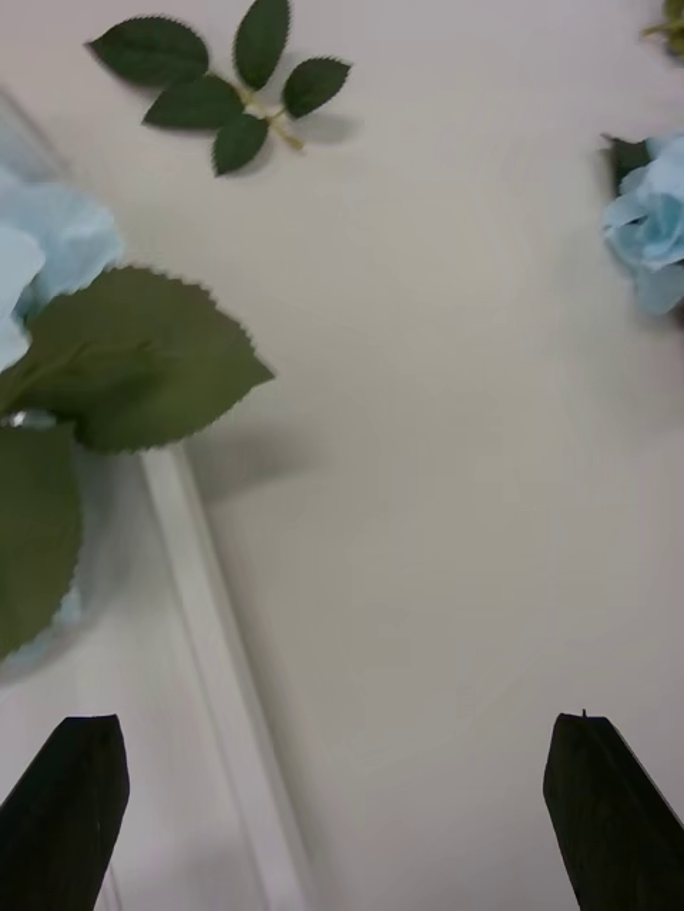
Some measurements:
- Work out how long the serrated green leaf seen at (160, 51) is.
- about 59 millimeters
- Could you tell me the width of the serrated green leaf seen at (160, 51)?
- about 40 millimeters
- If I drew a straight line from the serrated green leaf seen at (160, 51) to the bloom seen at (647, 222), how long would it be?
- about 302 millimeters
